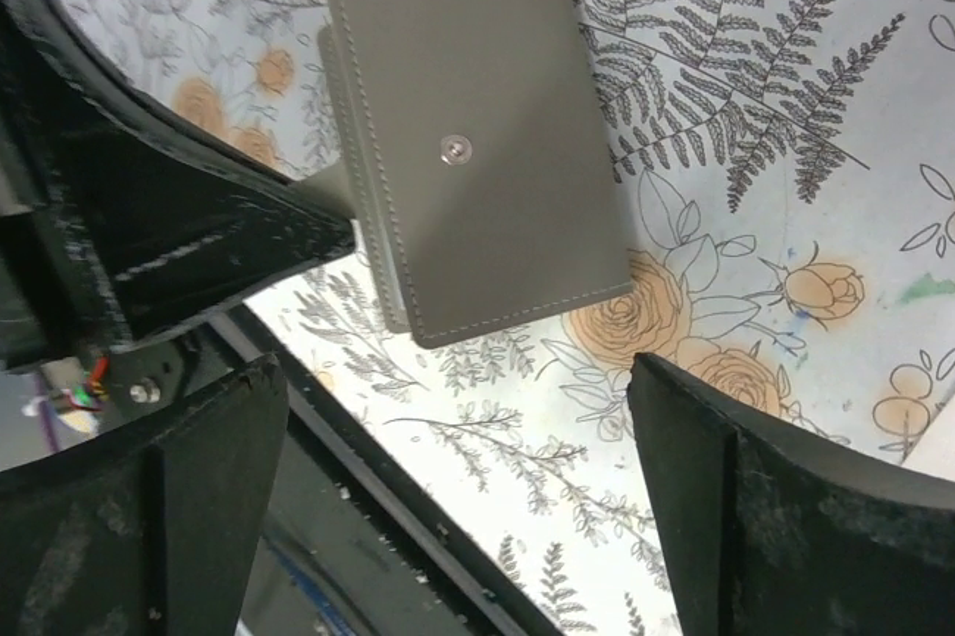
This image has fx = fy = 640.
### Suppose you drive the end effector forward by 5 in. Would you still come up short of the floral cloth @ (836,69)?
no

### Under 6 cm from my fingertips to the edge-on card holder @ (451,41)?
no

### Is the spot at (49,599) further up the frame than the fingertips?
no

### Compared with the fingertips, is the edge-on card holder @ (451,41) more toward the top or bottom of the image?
top

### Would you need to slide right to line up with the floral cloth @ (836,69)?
yes

